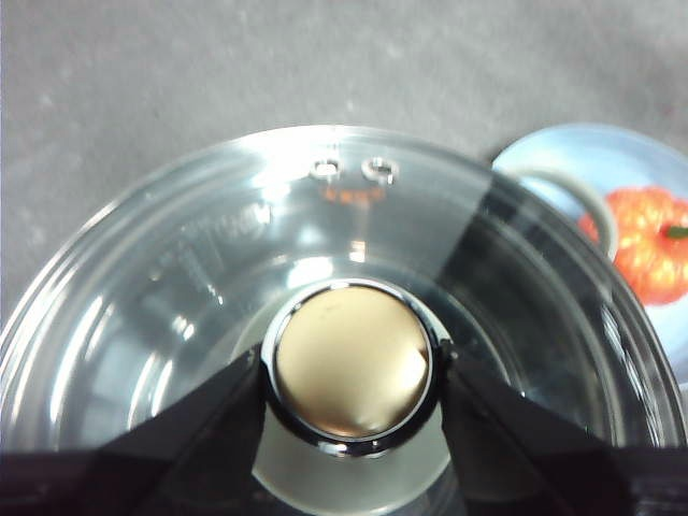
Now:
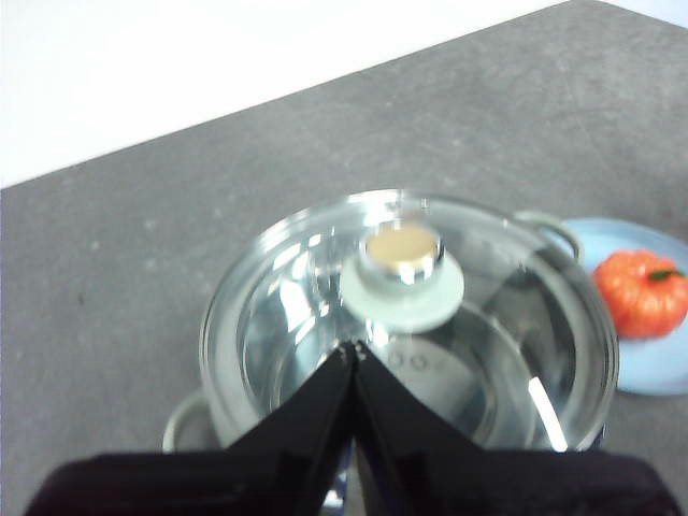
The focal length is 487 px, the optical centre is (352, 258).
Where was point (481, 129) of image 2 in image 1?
out of view
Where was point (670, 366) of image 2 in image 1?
[664, 337]
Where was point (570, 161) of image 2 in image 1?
[552, 24]
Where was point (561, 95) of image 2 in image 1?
out of view
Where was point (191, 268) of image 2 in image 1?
[15, 202]
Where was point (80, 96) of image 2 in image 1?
out of view
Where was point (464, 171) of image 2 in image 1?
[414, 35]
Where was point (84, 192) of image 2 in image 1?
out of view
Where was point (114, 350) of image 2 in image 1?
out of view
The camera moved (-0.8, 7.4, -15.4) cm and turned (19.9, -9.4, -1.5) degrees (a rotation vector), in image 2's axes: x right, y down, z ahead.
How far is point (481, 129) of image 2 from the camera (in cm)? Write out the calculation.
Same point in image 1: out of view, so can't triangulate
Estimated depth ~ 69.8 cm
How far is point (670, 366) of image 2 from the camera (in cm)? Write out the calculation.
Same point in image 1: (664, 337)
Lens distortion: small
Corrected for the turn = (664, 337) rotated by (-19.9, 9.4, 1.5) degrees = (846, 570)
Shift in y = 570 - 366 = 204 px
Pixels from centre = 570 - 258 = 312 px
Depth = (focal length * move down - pixels from centre * move ahead) / shift = (487 * 7.4 - 312 * (-15.4)) / 204 = (3603.8 - (-4804.8)) / 204 = 8408.6 / 204 = 41.2 cm
